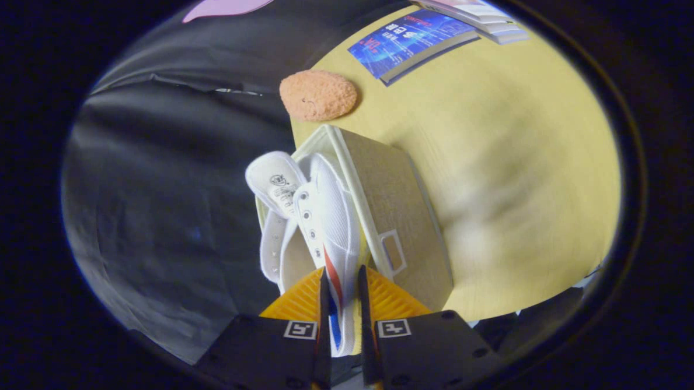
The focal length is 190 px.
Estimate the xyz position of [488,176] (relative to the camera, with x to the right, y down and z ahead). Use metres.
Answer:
(0.197, -0.031, 0.213)

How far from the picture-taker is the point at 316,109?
32.8 centimetres

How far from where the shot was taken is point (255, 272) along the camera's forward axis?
48.0cm

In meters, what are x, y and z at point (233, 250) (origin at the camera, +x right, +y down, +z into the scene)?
(-0.327, 0.182, 0.462)

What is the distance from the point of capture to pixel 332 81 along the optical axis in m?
0.30

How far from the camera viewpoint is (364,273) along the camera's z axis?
12.4 centimetres

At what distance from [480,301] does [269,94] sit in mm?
943

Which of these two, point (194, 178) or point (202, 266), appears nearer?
point (202, 266)

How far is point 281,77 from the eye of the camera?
55.7 centimetres

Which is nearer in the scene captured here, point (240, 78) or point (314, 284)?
point (314, 284)

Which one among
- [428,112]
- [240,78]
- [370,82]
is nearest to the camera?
[428,112]

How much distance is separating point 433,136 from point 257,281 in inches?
23.87

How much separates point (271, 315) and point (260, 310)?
0.53m

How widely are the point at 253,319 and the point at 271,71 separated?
2.544ft

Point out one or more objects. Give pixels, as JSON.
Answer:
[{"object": "pale yellow wood-grain table", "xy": [522, 155]}, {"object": "small cream-framed label window", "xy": [393, 251]}, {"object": "black cloth wall", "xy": [160, 213]}, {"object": "blue-covered book", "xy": [411, 42]}]

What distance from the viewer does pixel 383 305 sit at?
0.285ft

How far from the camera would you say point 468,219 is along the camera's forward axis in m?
0.23

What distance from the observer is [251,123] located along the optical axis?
582mm
